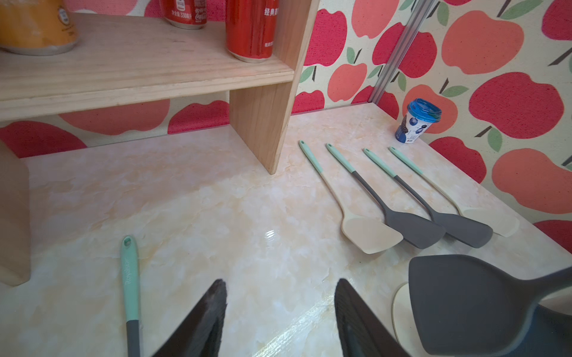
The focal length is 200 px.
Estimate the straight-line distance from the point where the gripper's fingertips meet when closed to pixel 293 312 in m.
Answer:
0.232

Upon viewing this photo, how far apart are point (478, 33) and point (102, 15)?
0.873 metres

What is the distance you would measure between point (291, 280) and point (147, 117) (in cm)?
43.1

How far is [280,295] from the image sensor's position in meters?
0.295

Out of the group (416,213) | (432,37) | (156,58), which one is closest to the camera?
(156,58)

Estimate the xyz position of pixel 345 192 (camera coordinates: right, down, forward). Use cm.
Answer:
(14.6, 3.9, 46.1)

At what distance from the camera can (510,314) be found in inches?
6.76

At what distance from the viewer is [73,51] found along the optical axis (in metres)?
0.200

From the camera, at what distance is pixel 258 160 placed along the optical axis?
0.467m

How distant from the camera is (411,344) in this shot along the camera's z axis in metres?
0.287

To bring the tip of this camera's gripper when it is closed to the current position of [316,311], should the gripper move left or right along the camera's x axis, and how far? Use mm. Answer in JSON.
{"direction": "right", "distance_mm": 50}

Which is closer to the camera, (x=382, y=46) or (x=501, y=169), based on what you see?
(x=501, y=169)

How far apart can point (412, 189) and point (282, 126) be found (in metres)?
0.371

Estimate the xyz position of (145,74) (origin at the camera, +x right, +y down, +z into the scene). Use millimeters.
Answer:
(-138, -95, 202)

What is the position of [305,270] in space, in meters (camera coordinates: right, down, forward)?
(0.039, 0.147, 0.327)

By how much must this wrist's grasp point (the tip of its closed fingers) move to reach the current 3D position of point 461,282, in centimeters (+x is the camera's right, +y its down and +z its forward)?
(19.0, 5.6, 11.6)

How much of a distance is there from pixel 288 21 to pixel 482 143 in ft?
2.319

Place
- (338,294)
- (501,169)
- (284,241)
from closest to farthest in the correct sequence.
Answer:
(338,294) < (284,241) < (501,169)

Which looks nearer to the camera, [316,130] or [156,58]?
[156,58]

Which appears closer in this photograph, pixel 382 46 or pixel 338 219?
pixel 338 219

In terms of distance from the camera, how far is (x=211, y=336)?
0.078 m

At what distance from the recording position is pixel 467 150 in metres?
0.649

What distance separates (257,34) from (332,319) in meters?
0.376

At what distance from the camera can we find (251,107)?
1.377ft

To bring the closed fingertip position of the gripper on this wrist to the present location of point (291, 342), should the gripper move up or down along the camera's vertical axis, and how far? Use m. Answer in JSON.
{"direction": "down", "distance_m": 0.156}

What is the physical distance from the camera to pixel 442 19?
24.64 inches

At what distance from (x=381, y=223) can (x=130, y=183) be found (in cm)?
47.4
